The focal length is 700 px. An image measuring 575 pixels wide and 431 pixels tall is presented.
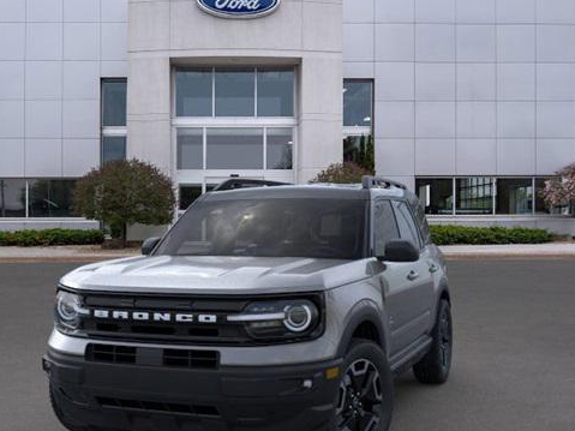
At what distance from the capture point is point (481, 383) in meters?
6.42

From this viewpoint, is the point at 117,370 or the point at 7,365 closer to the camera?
the point at 117,370

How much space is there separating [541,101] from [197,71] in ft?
48.0

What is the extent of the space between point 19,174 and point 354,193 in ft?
88.1

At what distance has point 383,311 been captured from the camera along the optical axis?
4.67 metres

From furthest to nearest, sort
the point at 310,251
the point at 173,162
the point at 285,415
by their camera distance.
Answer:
the point at 173,162 → the point at 310,251 → the point at 285,415

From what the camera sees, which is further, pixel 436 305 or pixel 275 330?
pixel 436 305

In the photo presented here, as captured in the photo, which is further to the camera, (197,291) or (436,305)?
(436,305)

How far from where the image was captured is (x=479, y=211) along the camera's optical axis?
30.1m

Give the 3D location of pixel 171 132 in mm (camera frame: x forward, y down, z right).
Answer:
(27625, -3282, -4617)

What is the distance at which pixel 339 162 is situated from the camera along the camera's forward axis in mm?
27490

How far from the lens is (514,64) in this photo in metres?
30.0

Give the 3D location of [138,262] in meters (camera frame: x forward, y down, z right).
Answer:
(4.61, 0.31, -0.99)

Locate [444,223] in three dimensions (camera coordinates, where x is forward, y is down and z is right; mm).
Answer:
(29294, 354, 6575)

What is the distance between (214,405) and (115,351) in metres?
0.67

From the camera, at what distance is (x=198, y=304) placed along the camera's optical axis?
3.79 m

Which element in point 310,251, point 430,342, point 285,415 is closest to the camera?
point 285,415

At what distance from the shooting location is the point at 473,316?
10.4 m

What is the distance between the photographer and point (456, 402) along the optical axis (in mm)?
5753

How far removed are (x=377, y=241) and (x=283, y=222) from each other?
70 centimetres

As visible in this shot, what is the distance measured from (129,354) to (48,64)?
2809 centimetres

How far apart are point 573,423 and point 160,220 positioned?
67.6 feet

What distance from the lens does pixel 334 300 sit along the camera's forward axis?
3.99 m
